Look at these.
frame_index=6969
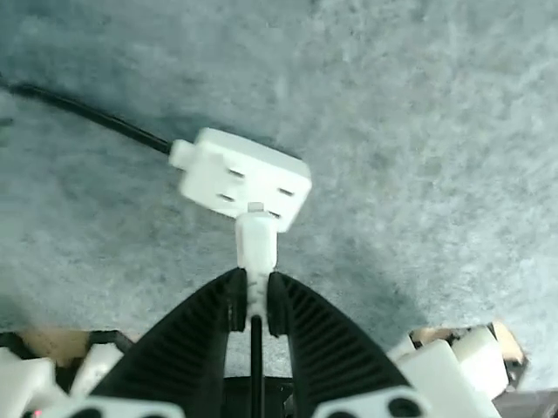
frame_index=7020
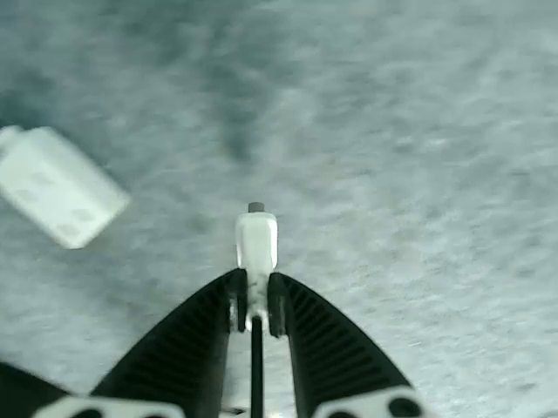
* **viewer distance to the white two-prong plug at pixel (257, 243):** 132 mm.
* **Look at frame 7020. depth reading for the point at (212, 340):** 99 mm.
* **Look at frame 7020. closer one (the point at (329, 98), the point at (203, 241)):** The point at (329, 98).
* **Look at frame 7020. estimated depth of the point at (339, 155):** 170 mm.
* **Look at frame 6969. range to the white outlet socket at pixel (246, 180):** 156 mm.
